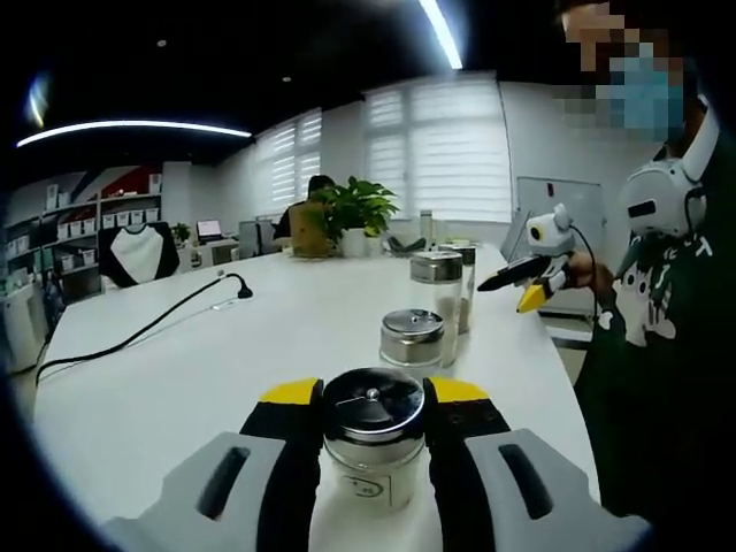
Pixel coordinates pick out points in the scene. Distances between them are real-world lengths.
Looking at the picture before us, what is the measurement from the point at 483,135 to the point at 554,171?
32.23 inches

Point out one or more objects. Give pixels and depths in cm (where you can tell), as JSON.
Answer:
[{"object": "person", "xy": [661, 299]}, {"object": "small glass seasoning bottle", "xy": [370, 466]}, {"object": "potted plant", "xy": [351, 213], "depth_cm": 100.4}, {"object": "black cable", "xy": [138, 334]}, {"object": "white table", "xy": [173, 391]}]

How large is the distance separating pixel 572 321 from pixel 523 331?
2390mm

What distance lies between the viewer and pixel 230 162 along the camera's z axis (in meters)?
3.925

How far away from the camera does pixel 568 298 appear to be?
1.891m

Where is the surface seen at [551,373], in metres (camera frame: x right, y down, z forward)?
(0.195, 0.111, 0.200)

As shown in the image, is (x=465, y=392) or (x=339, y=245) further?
(x=339, y=245)

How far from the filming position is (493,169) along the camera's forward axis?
2.054 metres

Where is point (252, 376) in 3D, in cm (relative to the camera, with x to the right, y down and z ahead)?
(-13.3, 11.1, 21.9)

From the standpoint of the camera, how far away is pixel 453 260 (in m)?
0.225

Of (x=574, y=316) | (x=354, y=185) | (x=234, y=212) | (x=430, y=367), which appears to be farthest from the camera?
(x=234, y=212)

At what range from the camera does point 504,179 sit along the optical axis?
203.3 cm

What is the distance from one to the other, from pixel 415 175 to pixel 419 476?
8.666ft

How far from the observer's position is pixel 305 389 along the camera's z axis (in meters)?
0.088

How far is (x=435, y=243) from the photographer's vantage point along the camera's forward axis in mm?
1254

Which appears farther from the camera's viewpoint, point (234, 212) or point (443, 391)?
point (234, 212)

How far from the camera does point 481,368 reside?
23.4 cm

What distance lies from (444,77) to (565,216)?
2779mm
